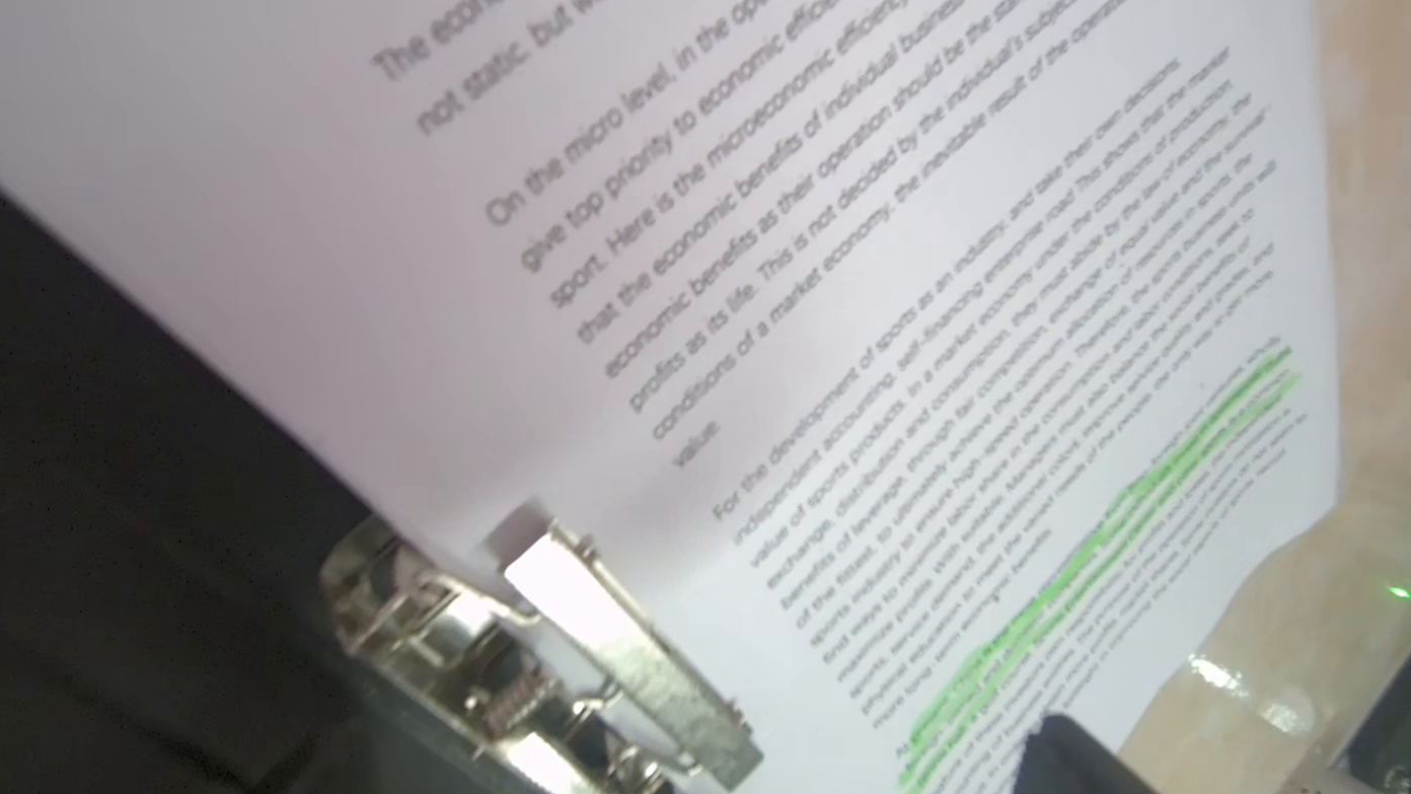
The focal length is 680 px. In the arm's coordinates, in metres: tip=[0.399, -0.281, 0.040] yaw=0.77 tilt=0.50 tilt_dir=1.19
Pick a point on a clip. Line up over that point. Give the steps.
Clip: pixel (612, 686)
Going straight down, the gripper lands at: (623, 646)
Gap right in the image ≈ -0.001 m
Gap up in the image ≈ -0.007 m
Image right, in the arm's axes = (cos(yaw), sin(yaw)) = (cos(0.77), sin(0.77)) = (0.718, 0.696)
Image up, in the arm's axes = (-sin(yaw), cos(yaw)) = (-0.696, 0.718)
Move = gap right · image right + gap up · image up = -0.001 · (0.718, 0.696) + (-0.007) · (-0.696, 0.718) = (0.004, -0.006) m
Goal = tip + move = (0.399, -0.281) + (0.004, -0.006) = (0.403, -0.287) m
Length of the move = √(0.004² + (-0.006)²) = 0.007 m
Lined up to begin with (within 0.02 m)? 0.007 < 0.02, so yes
